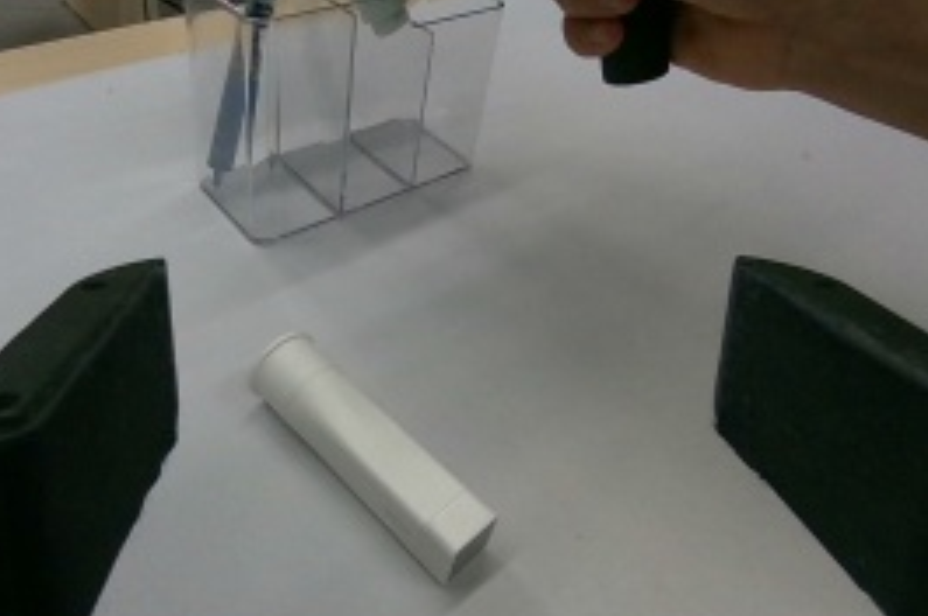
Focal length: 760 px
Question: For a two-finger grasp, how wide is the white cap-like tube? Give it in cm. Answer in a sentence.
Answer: The real width of the white cap-like tube is roughly 2.3 centimeters.

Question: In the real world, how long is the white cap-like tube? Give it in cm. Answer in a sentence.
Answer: The length of the white cap-like tube is about 8.9 centimeters.

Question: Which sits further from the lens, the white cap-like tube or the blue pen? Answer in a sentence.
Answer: Out of the blue pen and the white cap-like tube, the one further from the camera is the blue pen.

